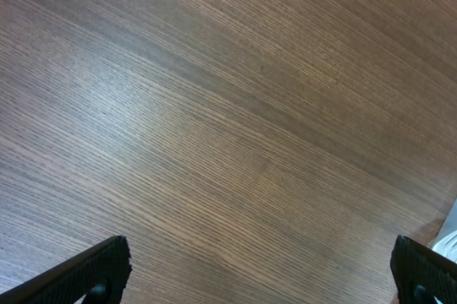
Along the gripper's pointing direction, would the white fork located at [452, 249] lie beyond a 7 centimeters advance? yes
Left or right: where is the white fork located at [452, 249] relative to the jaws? It's right for the white fork located at [452, 249].
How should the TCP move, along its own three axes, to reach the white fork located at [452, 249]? Move the gripper 20.4 centimeters right, 14.9 centimeters down and 14.6 centimeters forward.
